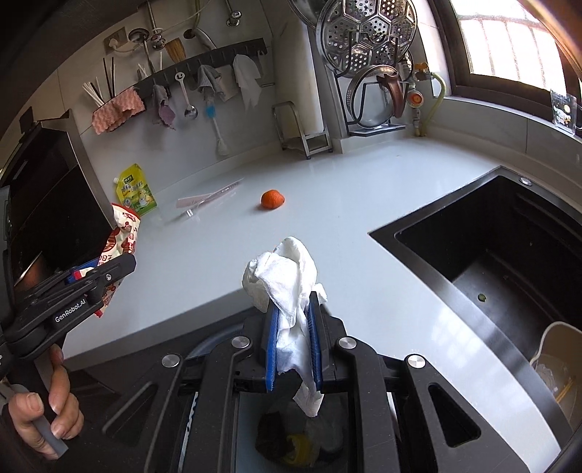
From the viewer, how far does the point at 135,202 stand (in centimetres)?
62.1

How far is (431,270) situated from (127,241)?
0.300m

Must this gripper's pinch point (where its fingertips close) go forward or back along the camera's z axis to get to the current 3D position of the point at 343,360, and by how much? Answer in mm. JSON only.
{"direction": "back", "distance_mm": 58}

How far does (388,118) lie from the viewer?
1.683 feet

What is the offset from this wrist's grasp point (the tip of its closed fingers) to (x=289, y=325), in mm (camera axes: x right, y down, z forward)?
(-2, -1, -31)

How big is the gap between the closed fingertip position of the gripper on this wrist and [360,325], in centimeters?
7.8

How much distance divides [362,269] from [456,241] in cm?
23.6

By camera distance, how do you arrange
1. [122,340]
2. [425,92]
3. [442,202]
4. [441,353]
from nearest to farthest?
1. [441,353]
2. [122,340]
3. [442,202]
4. [425,92]

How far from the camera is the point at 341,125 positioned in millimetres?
514

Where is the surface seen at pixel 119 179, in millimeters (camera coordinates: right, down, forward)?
(-602, -240, 577)

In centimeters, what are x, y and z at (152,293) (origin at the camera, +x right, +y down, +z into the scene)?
(-20.7, 6.8, 28.2)

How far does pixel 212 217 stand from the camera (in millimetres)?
430

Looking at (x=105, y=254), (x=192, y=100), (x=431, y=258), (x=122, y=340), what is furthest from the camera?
(x=192, y=100)

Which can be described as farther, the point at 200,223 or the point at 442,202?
the point at 200,223

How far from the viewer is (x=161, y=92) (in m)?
0.443

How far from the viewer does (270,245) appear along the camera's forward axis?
29.8 centimetres

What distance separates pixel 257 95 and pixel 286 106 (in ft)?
0.353

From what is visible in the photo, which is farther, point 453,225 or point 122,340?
point 453,225

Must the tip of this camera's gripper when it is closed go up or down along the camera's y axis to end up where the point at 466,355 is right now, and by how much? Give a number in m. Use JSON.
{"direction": "down", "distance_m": 0.046}

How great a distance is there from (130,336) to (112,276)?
0.157 m

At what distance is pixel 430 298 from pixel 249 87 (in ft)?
2.233

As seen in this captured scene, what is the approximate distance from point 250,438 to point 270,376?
0.414 m

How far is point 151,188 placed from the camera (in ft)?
2.132

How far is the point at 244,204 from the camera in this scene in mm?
435

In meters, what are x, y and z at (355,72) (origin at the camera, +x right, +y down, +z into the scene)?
(0.159, -0.441, 0.415)

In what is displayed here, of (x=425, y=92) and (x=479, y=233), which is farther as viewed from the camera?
(x=425, y=92)

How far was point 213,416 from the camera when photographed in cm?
4.3
